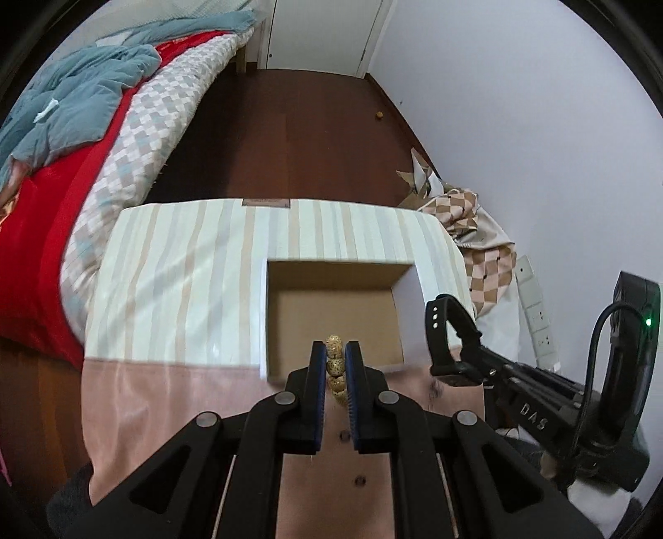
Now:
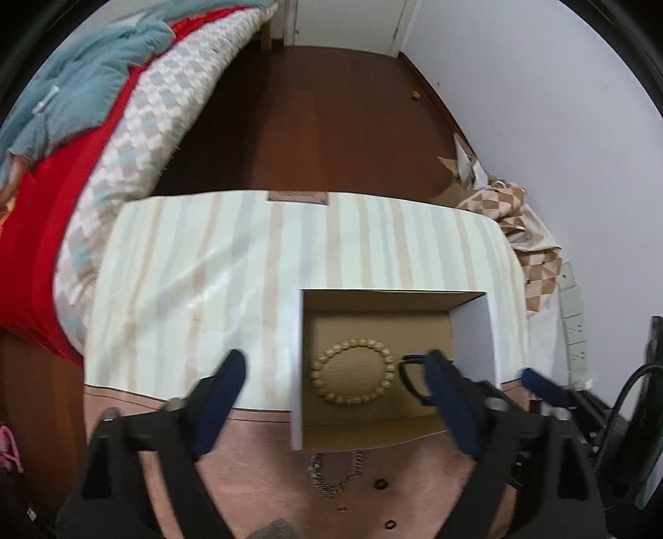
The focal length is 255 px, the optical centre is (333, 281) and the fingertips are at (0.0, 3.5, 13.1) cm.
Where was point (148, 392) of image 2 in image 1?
[142, 357]
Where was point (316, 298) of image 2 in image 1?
[279, 269]
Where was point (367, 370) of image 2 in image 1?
[323, 337]
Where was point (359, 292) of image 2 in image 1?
[313, 263]
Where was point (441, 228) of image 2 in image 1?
[383, 221]
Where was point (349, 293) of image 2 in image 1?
[305, 264]
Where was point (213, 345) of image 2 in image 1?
[199, 315]
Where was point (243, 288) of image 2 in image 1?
[224, 270]
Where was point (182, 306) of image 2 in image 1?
[175, 286]
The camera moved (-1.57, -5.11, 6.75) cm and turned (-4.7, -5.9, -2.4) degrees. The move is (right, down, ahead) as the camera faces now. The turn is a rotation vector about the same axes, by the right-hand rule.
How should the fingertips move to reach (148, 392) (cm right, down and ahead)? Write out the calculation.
Same point in image 1: (142, 357)
Lens distortion: too large to triangulate
Depth ~ 18.8 cm
Right of the camera ~ -18.8 cm
Down from the camera ~ 11.2 cm
Offset = (right, down, depth) - fingertips = (-18.8, 11.2, 18.8) - (0.0, 3.5, 13.1) = (-18.8, 7.7, 5.7) cm
Between the fingers? no
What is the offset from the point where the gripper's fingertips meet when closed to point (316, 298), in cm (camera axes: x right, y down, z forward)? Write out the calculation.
Same point in image 1: (279, 269)
Lens distortion: small
Corrected for the turn = (279, 269) rotated by (4.7, 5.9, 2.4) degrees = (307, 247)
Disparity in y = 247 - 298 = -51 px
Pixels from centre = 247 - 281 = -34 px
Depth = (focal length * move down - pixels from centre * move ahead) / disparity = (255 * (-5.11) - (-34) * 6.75) / (-51) = (-1303.05 - (-229.5)) / (-51) = -1073.55 / (-51) = 21.1 cm
Right of the camera = (x - centre x) * depth / focal length = (316 - 333) * 21.1 / 255 = -1.4 cm
Down from the camera = (y - centre y) * depth / focal length = (298 - 281) * 21.1 / 255 = 1.4 cm
Offset = (right, down, depth) - fingertips = (-1.4, 1.4, 21.1) - (0.0, 3.5, 13.1) = (-1.4, -2.1, 8.0) cm
Between the fingers? no
